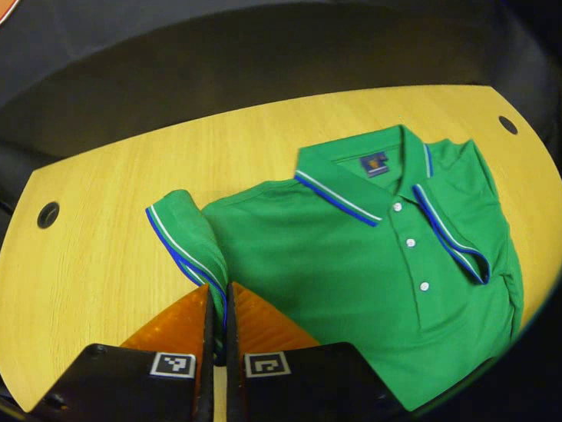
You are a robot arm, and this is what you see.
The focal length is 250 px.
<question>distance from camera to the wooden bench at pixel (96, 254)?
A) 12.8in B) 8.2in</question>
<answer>B) 8.2in</answer>
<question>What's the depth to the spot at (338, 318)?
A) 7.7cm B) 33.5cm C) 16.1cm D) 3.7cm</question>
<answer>C) 16.1cm</answer>
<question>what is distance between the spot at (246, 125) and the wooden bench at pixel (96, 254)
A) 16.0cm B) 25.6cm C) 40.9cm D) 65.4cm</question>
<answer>B) 25.6cm</answer>
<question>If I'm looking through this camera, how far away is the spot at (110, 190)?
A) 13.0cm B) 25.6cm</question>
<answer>B) 25.6cm</answer>
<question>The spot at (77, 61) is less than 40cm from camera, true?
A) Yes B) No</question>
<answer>A) Yes</answer>
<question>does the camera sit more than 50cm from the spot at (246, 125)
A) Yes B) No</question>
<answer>B) No</answer>
